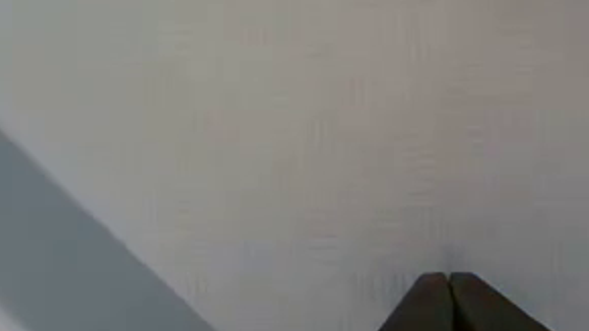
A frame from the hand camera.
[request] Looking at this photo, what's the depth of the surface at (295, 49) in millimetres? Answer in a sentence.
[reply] That's 121mm.
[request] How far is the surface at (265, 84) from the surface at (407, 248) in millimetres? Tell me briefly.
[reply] Somewhere around 40mm.
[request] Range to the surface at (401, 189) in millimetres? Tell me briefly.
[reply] Roughly 117mm.
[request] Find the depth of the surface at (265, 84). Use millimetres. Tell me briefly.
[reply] Looks like 123mm.
